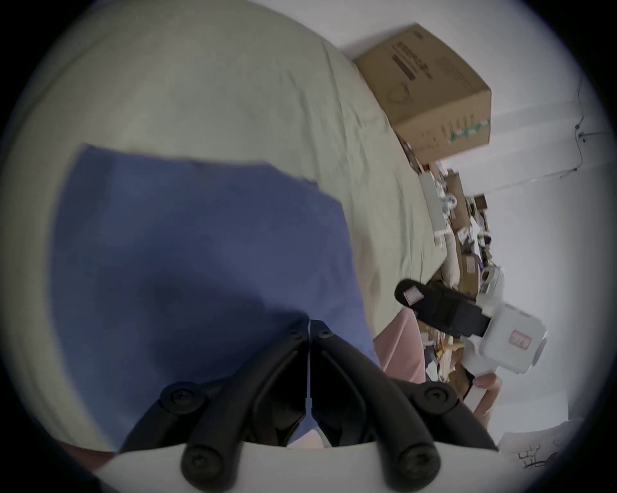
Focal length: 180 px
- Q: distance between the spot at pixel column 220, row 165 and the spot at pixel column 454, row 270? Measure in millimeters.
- 1364 millimeters.
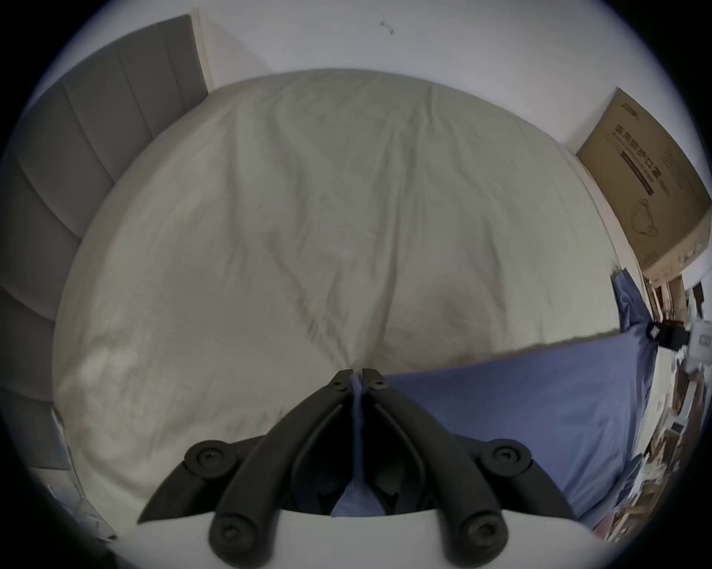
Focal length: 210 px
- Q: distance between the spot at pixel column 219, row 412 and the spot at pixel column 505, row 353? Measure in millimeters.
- 210 millimeters.
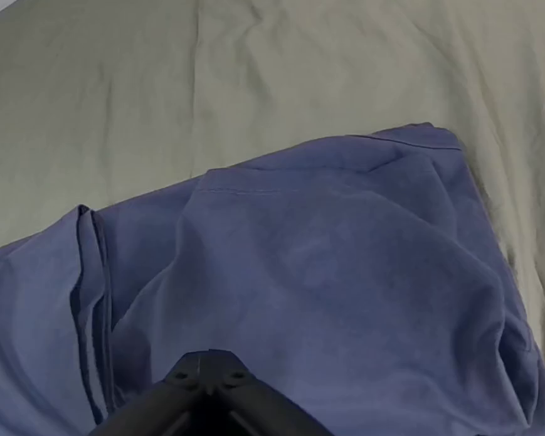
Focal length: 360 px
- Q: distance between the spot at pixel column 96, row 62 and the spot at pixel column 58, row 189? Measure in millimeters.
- 190 millimeters.
